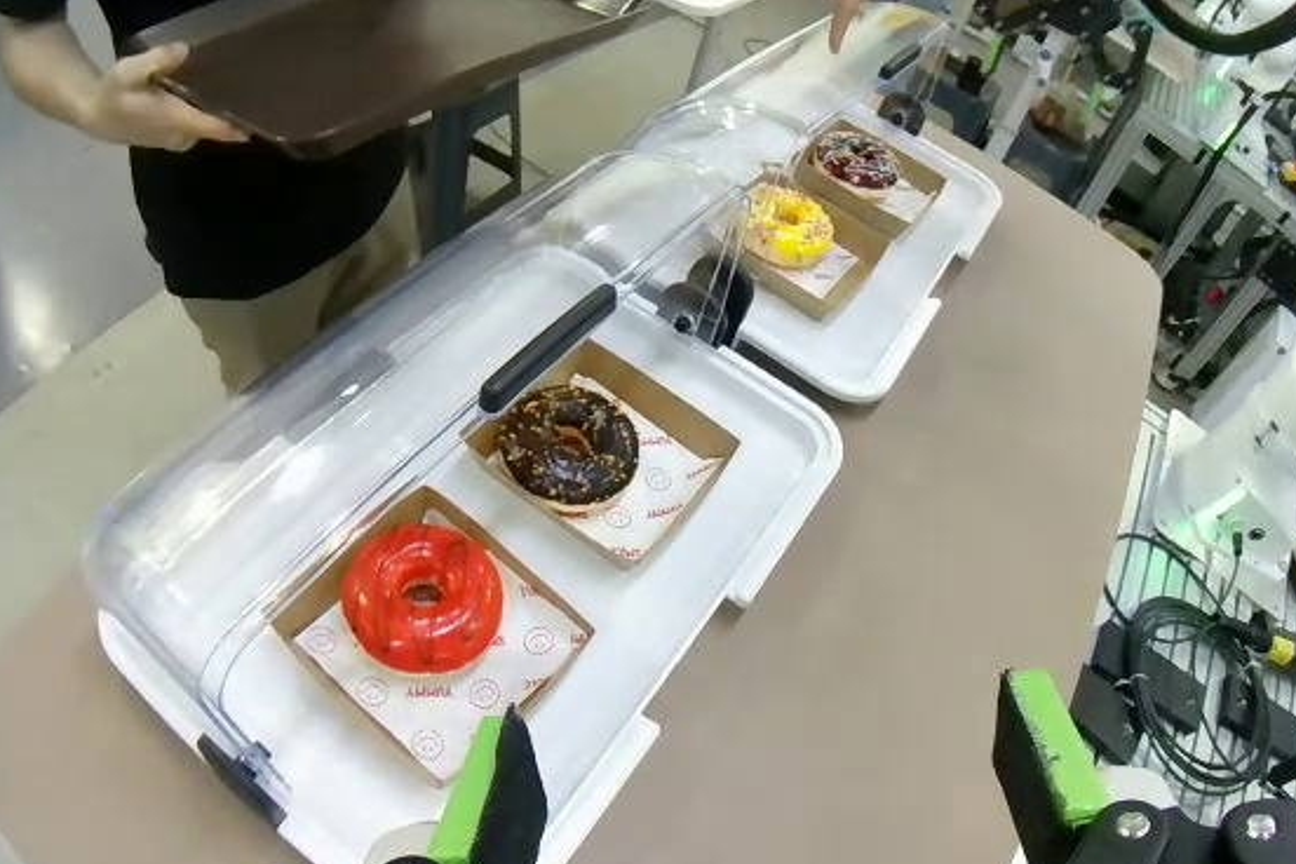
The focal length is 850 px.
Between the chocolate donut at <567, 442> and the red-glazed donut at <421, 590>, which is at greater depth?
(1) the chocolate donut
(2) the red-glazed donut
(1)
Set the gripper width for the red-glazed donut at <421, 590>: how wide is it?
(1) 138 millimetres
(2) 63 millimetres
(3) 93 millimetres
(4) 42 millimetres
(3)
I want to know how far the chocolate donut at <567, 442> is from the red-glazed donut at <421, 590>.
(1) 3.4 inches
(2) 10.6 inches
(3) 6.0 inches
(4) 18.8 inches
(3)
